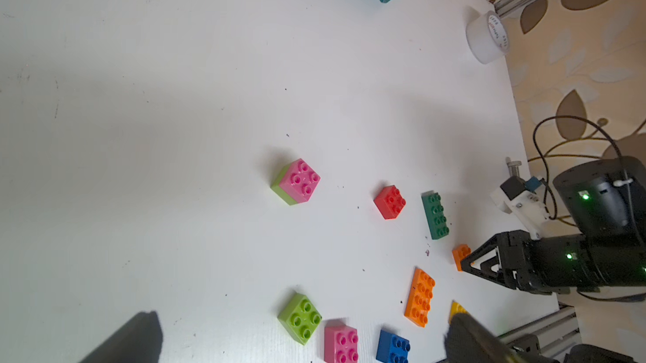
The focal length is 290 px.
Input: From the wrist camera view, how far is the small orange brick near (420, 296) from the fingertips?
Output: Approximately 14.3 inches.
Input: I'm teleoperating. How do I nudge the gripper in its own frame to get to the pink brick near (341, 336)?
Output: 1.7 inches to the right, 8.2 inches down and 5.4 inches forward.
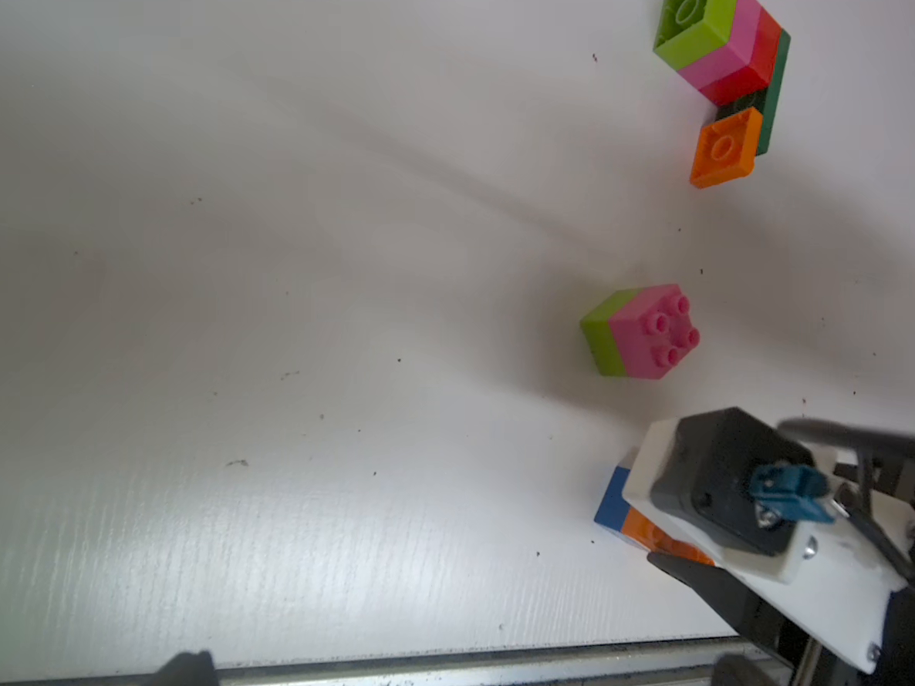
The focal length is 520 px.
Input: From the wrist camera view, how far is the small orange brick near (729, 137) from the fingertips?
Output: Approximately 11.6 inches.
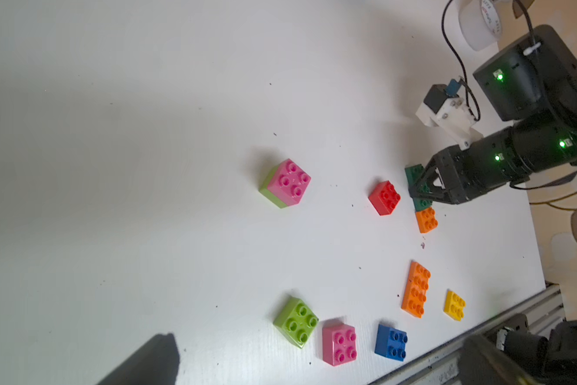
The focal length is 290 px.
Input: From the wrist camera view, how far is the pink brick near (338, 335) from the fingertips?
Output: Approximately 9.2 inches.
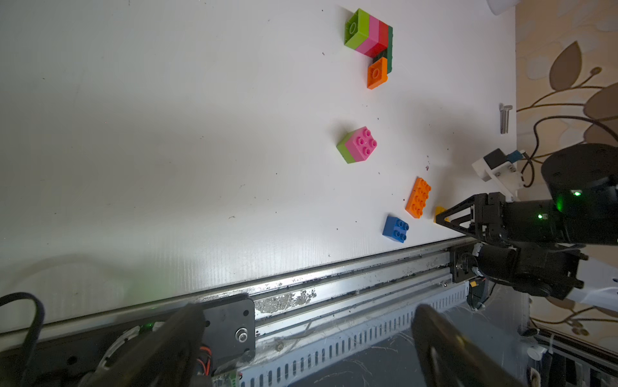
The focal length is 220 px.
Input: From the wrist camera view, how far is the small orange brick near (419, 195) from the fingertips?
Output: Approximately 14.1 inches.
